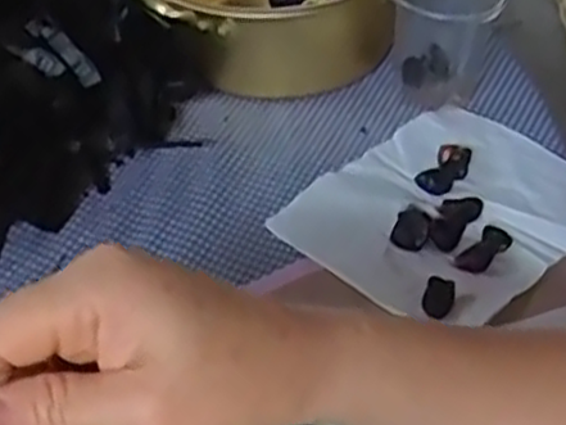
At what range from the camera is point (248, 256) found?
19.66 inches

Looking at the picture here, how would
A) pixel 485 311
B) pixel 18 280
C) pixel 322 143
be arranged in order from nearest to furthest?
pixel 485 311, pixel 18 280, pixel 322 143

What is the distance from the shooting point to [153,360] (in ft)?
0.798

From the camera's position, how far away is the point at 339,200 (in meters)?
0.509

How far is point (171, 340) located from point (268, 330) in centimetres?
2.7

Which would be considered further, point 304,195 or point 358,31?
point 358,31

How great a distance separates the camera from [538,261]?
471mm

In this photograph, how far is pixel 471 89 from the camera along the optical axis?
58.4 centimetres

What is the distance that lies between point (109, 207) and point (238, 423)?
304 millimetres

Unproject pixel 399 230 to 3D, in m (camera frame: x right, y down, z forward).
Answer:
(0.063, 0.010, 0.484)

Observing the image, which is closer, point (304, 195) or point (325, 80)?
point (304, 195)

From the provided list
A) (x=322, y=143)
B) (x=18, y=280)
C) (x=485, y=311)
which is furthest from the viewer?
(x=322, y=143)

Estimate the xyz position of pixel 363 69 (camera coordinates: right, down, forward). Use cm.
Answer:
(5.7, -9.8, 63.2)

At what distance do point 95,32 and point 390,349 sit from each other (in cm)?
33.0

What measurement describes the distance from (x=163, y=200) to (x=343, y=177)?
4.16 inches

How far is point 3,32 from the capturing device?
21.14 inches

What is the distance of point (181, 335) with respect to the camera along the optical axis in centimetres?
24.5

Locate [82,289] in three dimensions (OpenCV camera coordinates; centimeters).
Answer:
(-5.4, 2.1, 24.9)

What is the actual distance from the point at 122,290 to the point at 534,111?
39.5 cm

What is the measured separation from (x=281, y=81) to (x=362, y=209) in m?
0.141

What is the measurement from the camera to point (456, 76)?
59.2cm

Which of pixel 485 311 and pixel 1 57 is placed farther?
pixel 1 57

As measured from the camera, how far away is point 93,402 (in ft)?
0.800
